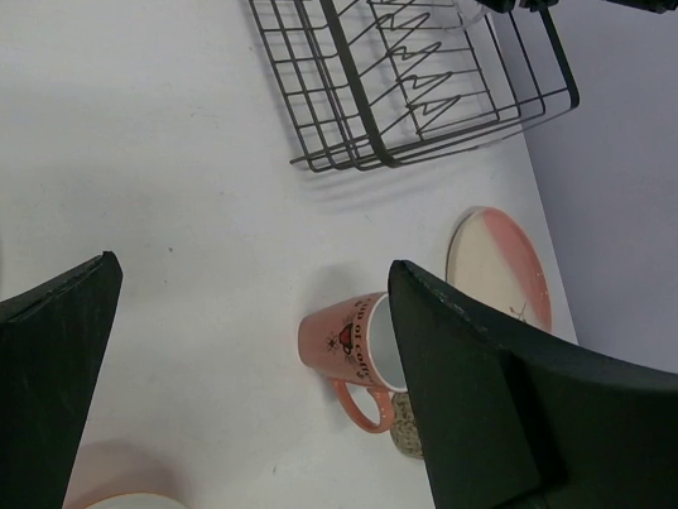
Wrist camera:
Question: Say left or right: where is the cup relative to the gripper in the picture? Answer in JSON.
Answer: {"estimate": "right"}

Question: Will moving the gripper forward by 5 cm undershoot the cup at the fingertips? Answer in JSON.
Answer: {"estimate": true}

